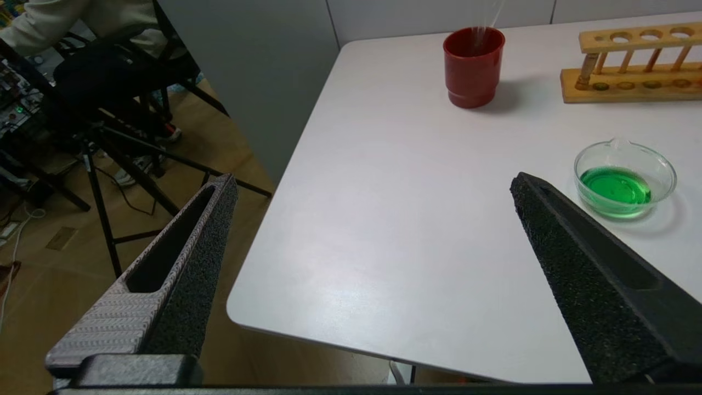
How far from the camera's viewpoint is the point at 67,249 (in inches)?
66.49

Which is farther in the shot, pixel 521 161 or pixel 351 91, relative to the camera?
pixel 351 91

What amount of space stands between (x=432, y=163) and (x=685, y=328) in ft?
1.397

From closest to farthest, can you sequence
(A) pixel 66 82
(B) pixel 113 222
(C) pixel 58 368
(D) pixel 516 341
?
(C) pixel 58 368 < (D) pixel 516 341 < (A) pixel 66 82 < (B) pixel 113 222

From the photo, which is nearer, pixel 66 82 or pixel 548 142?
pixel 548 142

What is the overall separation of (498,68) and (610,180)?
0.664 ft

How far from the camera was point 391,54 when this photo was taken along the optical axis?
66.0cm

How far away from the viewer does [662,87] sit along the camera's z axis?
1.500 ft

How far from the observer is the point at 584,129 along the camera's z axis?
1.501 ft

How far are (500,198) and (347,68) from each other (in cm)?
38.9

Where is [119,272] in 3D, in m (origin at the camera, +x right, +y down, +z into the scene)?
(-0.884, 0.303, 1.361)

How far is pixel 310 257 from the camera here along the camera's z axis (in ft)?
1.447

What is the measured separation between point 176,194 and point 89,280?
20.15 inches

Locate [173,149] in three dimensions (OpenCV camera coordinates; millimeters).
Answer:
(-990, -257, 1998)

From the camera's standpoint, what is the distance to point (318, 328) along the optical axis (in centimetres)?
38.4

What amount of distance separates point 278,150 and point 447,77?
30.14 inches

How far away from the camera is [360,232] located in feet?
1.458

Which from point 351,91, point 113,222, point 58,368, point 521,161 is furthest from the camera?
point 113,222

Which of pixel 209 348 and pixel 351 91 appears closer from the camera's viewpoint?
pixel 351 91

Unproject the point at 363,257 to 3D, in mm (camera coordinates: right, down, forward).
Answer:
(19, 74, 423)

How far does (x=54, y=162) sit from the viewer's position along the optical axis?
78.73 inches

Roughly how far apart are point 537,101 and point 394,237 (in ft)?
0.968

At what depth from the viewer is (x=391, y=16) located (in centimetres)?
68.9
